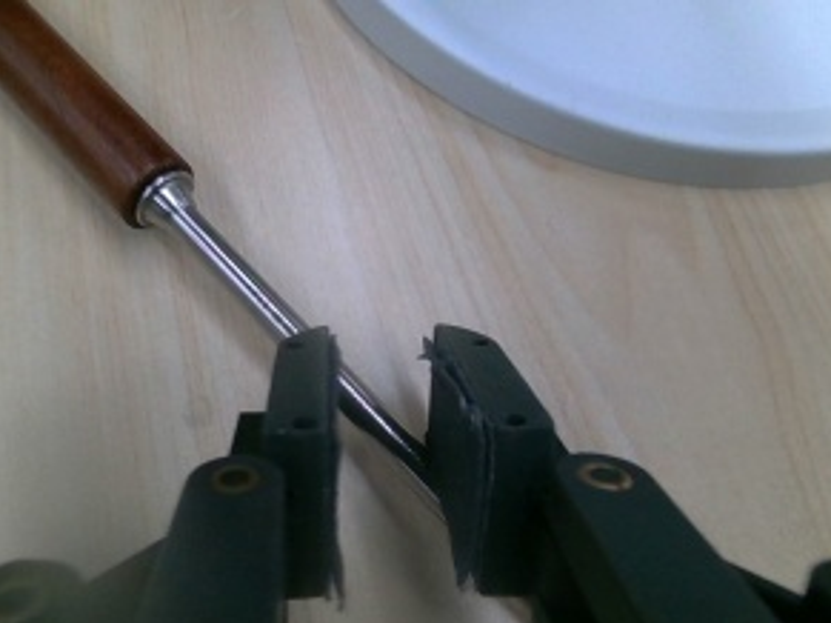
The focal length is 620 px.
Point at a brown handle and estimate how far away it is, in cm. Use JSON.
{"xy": [64, 95], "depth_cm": 12.9}
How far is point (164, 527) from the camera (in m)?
0.114
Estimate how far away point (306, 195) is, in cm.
13.7
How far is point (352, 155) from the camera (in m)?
0.140
